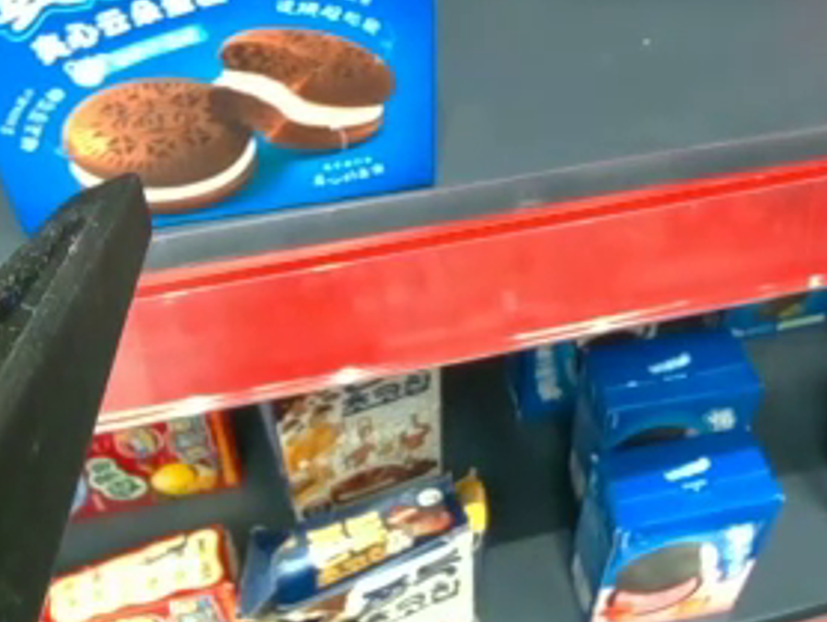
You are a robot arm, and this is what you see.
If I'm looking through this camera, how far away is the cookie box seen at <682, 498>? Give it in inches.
The cookie box seen at <682, 498> appears at a camera distance of 21 inches.

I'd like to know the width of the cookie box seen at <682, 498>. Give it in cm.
The width of the cookie box seen at <682, 498> is 12 centimetres.

